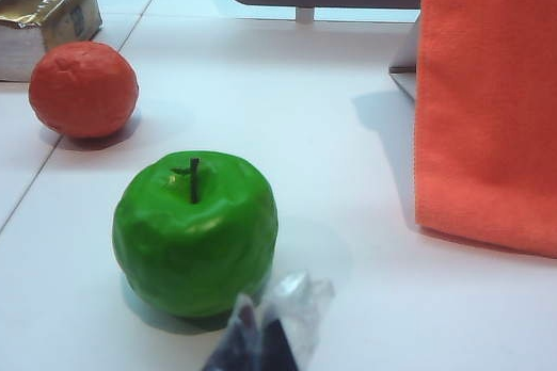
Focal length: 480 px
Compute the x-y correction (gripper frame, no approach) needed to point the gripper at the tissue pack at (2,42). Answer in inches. Left by 10.1 inches, then down by 2.2 inches.
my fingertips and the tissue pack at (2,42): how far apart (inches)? 17.0 inches.
